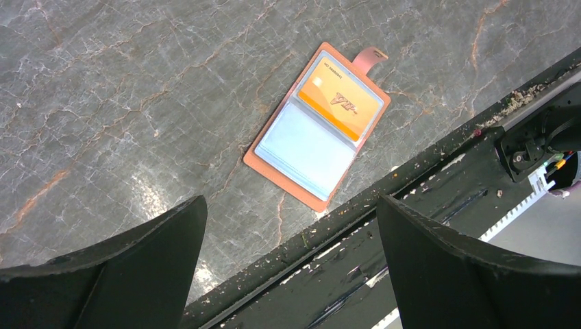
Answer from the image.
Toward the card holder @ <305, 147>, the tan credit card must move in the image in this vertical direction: down.
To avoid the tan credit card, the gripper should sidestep left.
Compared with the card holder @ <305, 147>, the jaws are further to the left in the image.
